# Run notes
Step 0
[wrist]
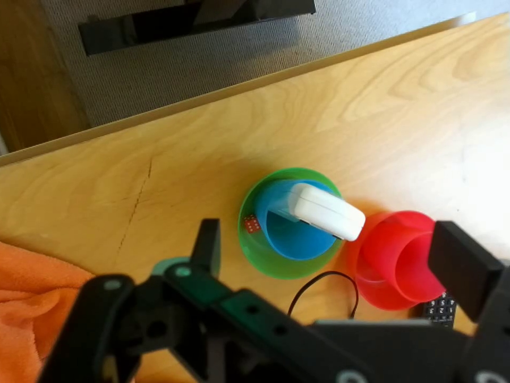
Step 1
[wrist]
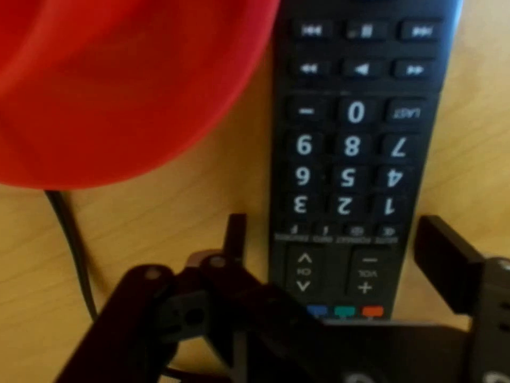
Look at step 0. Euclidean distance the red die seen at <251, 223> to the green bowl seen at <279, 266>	6.1 centimetres
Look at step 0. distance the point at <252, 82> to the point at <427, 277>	28.8 centimetres
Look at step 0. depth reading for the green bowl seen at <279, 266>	42.0 centimetres
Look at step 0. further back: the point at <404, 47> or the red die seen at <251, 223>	The point at <404, 47>
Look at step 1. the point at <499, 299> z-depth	9.5 centimetres
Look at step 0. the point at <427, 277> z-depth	42.9 centimetres
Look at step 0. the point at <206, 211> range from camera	43.4 centimetres
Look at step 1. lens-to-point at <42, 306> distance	20.3 centimetres
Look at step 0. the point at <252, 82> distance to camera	43.2 centimetres
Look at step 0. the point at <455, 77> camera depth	48.7 centimetres
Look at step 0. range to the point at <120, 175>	40.5 centimetres
